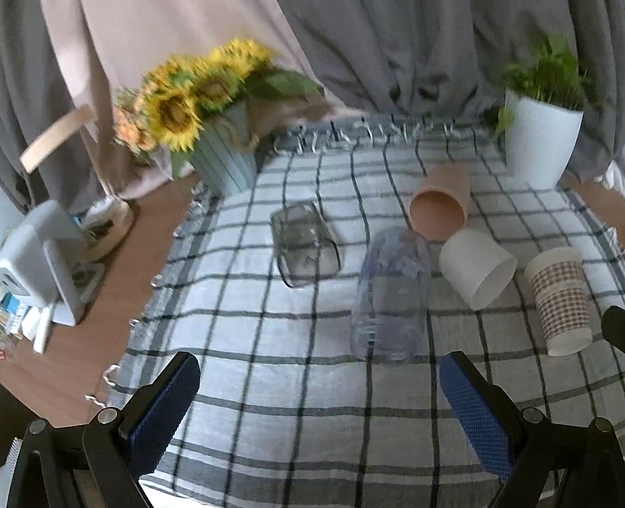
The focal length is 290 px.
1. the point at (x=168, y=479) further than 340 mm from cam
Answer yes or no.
No.
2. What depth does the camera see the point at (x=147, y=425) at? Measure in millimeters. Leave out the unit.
64
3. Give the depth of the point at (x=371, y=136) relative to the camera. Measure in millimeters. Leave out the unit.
541
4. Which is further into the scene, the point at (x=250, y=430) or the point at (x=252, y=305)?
point at (x=252, y=305)
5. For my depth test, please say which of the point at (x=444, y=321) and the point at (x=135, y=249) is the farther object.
point at (x=135, y=249)
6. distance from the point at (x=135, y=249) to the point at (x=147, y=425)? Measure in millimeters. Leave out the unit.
520
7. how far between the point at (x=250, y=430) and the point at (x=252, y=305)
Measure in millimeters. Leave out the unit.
145
